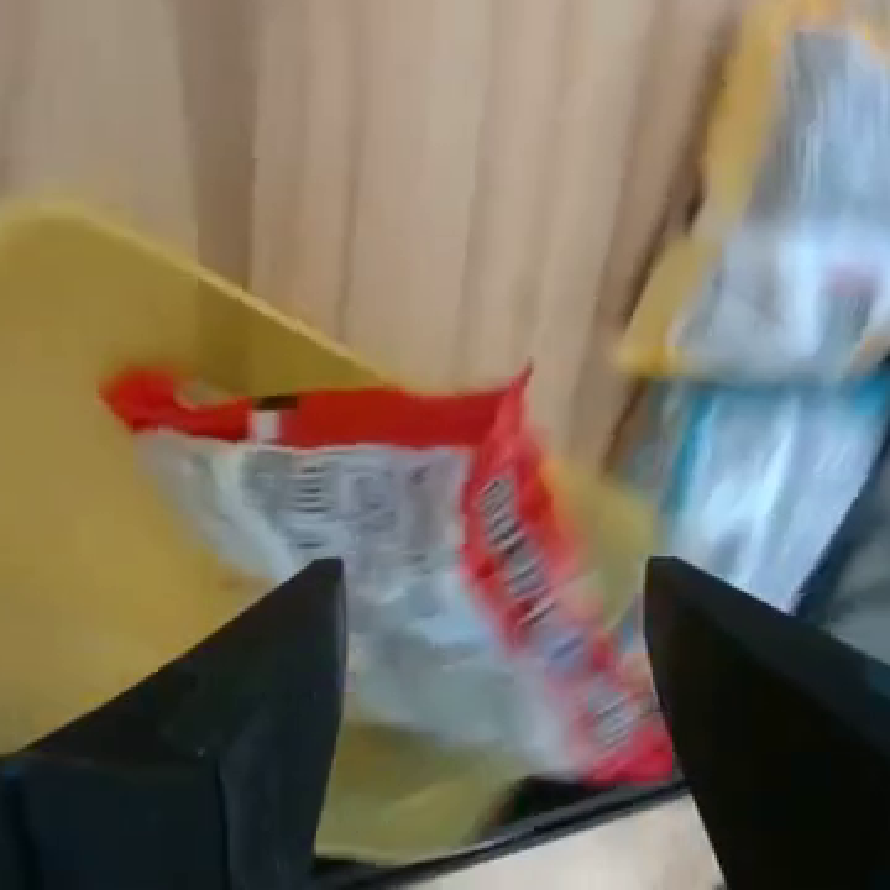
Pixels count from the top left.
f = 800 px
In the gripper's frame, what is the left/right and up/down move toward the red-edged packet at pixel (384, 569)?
Left by 0.8 inches and down by 1.0 inches.
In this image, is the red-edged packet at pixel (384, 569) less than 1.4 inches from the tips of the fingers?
No.
